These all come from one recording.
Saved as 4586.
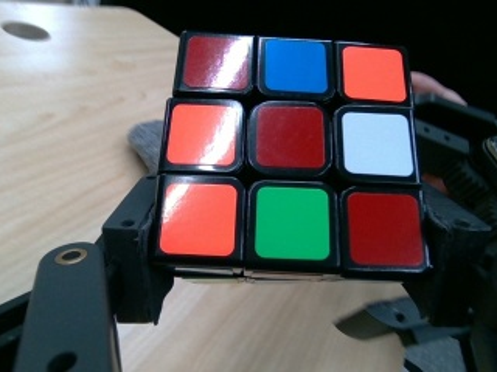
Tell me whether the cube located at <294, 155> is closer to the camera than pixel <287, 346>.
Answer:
Yes
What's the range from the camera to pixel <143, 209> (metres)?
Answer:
0.081 meters
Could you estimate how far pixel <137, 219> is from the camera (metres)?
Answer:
0.076 meters
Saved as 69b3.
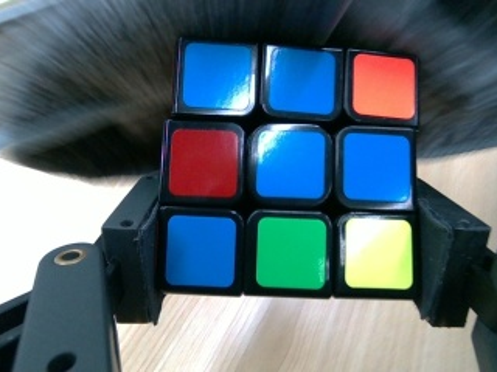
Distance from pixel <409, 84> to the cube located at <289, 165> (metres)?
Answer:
0.037 meters
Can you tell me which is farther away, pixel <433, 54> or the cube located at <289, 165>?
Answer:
Pixel <433, 54>
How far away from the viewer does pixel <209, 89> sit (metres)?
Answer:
0.082 meters
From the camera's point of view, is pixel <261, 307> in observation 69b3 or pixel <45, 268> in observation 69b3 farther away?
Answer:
Pixel <261, 307> in observation 69b3
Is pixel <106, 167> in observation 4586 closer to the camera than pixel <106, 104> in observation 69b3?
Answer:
No
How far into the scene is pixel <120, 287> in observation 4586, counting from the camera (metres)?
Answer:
0.075 meters
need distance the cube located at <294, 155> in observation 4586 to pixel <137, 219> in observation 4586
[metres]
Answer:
0.040 meters
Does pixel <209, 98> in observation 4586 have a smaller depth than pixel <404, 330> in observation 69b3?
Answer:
Yes
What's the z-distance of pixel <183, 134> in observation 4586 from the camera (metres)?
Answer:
0.086 meters
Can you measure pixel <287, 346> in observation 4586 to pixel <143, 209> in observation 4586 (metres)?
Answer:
0.175 meters
